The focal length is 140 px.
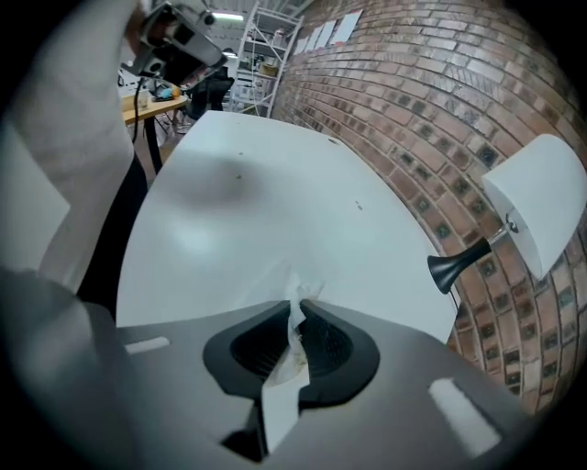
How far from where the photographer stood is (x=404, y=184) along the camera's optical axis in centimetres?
37.6

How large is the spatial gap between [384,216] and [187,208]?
0.346 meters

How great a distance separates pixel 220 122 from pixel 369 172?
500mm

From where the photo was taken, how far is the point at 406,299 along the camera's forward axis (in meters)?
0.157

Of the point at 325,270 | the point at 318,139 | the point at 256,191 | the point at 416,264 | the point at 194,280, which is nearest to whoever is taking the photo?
the point at 194,280

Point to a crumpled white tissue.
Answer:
[299, 296]

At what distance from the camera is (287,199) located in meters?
0.191

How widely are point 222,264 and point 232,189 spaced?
104 millimetres

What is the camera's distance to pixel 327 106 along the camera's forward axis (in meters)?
0.648

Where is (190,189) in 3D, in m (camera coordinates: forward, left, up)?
(0.145, 0.132, 0.055)

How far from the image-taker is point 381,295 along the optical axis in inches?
5.85

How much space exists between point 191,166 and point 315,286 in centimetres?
23.8

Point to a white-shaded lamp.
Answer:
(537, 197)

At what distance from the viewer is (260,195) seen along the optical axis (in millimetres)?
177

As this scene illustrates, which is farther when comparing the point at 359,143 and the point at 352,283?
the point at 359,143

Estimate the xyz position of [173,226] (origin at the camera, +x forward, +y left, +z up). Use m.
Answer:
(0.114, 0.123, 0.007)

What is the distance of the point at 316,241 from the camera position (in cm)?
16.4

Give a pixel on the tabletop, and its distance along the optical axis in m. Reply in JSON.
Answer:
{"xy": [276, 193], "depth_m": 0.192}

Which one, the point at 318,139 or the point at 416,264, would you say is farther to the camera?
the point at 318,139

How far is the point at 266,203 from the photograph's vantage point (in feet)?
0.569
